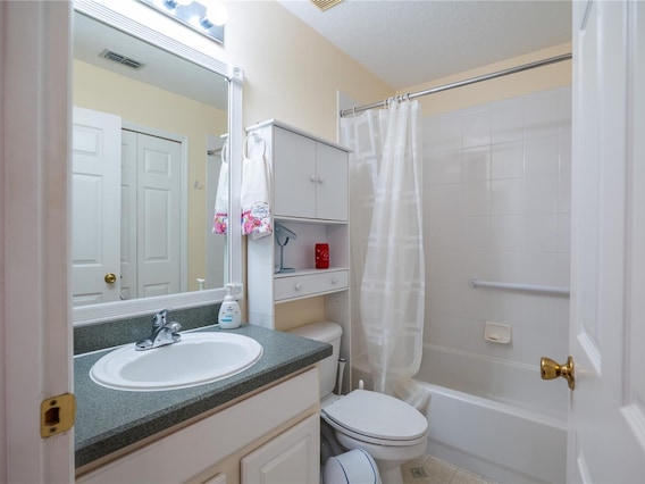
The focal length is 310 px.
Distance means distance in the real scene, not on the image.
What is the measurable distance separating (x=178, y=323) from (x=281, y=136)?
35.6 inches

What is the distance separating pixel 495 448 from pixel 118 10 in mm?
2430

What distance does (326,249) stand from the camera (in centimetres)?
179

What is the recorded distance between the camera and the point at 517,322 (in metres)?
2.08

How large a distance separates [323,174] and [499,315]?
1.60 meters

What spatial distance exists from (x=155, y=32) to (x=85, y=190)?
65cm

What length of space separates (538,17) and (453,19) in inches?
18.5

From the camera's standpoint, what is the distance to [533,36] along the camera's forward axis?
187cm

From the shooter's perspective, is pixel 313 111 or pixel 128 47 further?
pixel 313 111

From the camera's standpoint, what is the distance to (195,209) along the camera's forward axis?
1342 mm

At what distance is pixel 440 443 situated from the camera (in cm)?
169

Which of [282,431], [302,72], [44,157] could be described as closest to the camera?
[44,157]

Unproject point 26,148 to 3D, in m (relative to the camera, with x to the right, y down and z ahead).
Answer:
(-0.34, -0.11, 0.37)

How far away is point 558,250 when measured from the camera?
1.94 meters

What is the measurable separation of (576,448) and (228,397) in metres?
0.81

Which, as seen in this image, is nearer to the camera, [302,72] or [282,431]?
[282,431]

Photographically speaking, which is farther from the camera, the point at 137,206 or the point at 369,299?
the point at 369,299

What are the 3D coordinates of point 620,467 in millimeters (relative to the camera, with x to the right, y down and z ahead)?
(391, 295, 394)

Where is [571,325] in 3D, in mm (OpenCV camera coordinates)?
(603, 202, 731)

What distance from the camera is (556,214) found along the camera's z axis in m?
1.96

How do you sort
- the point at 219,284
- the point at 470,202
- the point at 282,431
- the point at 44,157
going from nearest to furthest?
the point at 44,157 < the point at 282,431 < the point at 219,284 < the point at 470,202

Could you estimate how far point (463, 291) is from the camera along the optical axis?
229 cm

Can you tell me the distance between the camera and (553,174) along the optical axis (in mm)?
1966
